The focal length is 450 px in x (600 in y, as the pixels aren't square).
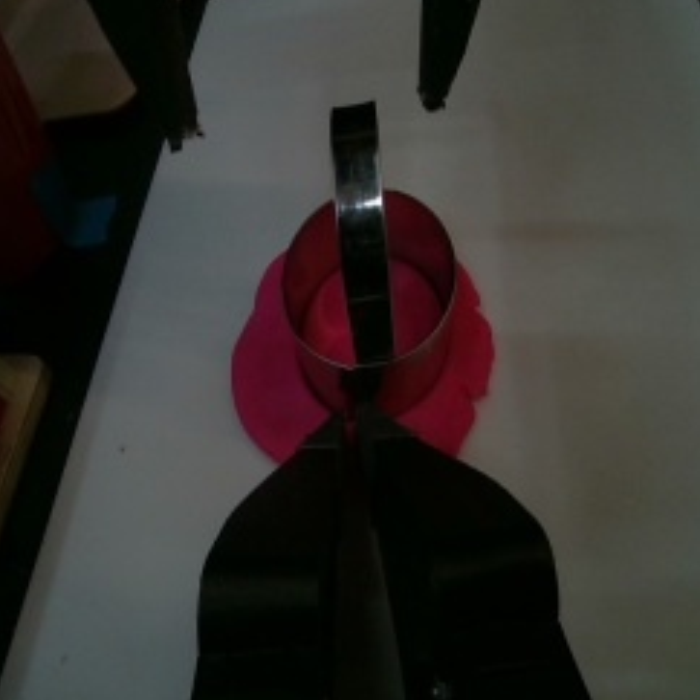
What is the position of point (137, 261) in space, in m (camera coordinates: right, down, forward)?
(-0.096, -0.030, 0.201)

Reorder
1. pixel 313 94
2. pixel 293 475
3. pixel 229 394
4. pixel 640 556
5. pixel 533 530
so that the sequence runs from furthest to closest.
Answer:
pixel 313 94
pixel 229 394
pixel 640 556
pixel 293 475
pixel 533 530

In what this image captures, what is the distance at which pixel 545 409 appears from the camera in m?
0.150

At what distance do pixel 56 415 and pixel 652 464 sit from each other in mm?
212

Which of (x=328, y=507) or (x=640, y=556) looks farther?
(x=640, y=556)

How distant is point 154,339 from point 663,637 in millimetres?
185

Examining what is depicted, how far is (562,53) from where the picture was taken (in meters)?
0.219

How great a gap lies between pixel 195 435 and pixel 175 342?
34 millimetres

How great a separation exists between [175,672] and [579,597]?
0.119 metres

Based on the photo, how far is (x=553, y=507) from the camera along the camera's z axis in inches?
5.42

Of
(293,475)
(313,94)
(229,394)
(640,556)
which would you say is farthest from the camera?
(313,94)

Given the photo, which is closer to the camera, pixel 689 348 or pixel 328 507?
pixel 328 507

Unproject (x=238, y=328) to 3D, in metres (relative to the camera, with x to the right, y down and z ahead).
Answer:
(-0.044, -0.006, 0.179)

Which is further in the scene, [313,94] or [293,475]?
[313,94]

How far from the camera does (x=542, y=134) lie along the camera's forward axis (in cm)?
20.0

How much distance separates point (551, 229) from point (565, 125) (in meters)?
0.047

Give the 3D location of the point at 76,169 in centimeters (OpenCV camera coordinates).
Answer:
(-14.3, -7.1, 23.3)

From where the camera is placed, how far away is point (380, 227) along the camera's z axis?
10.1 cm

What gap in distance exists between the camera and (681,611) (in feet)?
0.404

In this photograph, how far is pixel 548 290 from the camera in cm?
16.8

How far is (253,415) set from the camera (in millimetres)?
155

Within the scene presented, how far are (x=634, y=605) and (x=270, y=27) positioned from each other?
266 millimetres

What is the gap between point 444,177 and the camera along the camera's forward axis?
19.7 centimetres
